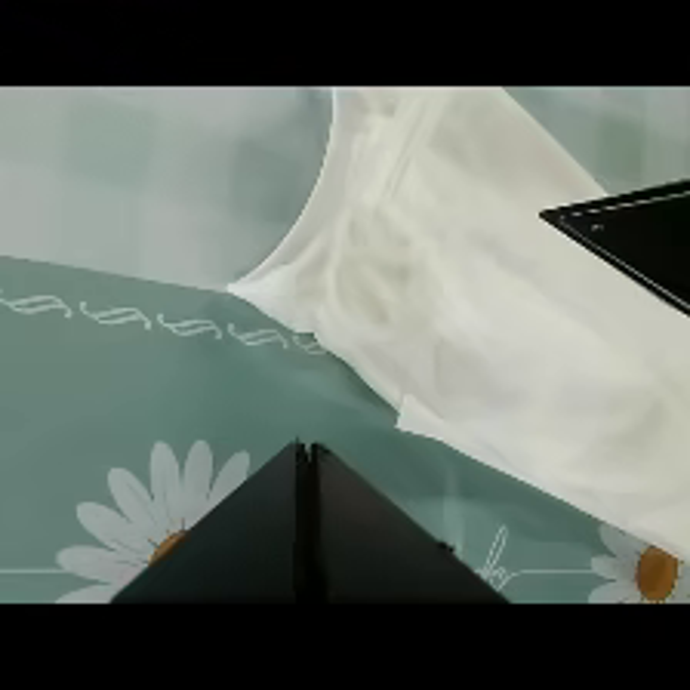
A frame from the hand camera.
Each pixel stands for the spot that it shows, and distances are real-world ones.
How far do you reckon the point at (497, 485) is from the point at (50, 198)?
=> 27.8 centimeters.
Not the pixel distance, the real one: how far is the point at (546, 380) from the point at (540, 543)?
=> 9.6 centimeters.
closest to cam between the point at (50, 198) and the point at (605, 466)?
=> The point at (50, 198).
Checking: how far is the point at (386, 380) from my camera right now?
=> 39.0 centimeters.
